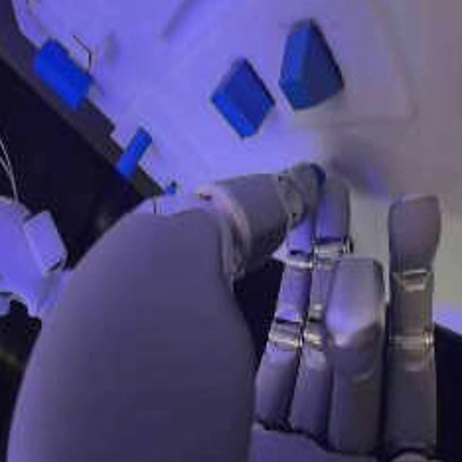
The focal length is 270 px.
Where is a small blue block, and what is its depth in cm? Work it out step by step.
Pixel: (241, 95)
Edges: (225, 76), (261, 120)
Apparent size = sqrt((261 - 225)**2 + (120 - 76)**2) = 57 px
Actual size ~ 2.0 cm
Depth = focal length * actual size / apparent size = 270 * 2.0 / 57 = 9.5 cm
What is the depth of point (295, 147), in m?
0.126
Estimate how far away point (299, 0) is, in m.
0.063
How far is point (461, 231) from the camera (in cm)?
9.6
